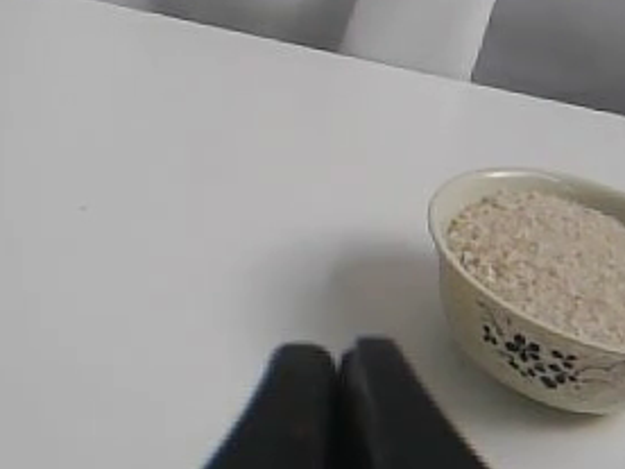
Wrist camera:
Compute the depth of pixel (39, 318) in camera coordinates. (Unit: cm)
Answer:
41.7 centimeters.
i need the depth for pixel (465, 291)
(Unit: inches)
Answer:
That's 16.0 inches.
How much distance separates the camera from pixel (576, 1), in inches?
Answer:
Its depth is about 27.5 inches.
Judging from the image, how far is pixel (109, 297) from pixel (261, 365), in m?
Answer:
Estimated: 0.067 meters.
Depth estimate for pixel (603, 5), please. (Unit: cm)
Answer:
70.0 centimeters or so.
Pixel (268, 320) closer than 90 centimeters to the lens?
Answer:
Yes.
